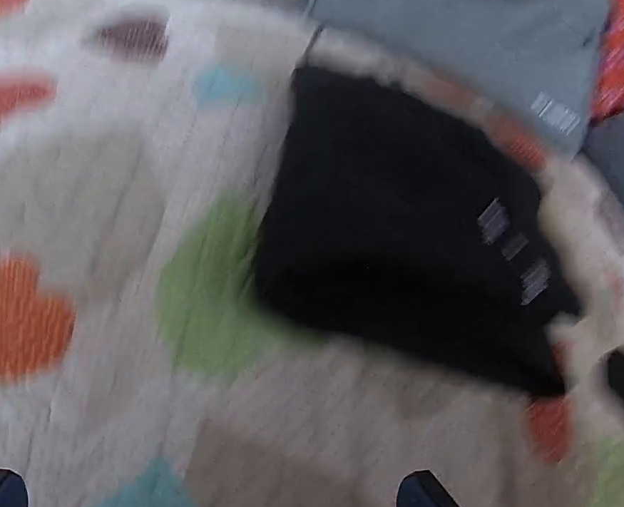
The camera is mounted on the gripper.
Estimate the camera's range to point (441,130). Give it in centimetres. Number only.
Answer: 23.5
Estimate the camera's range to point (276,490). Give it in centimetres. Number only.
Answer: 13.6
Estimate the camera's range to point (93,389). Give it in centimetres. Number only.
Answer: 13.3
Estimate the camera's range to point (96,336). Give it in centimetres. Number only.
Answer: 14.7
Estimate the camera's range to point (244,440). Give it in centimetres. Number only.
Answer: 14.3
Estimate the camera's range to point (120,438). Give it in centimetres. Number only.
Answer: 12.6
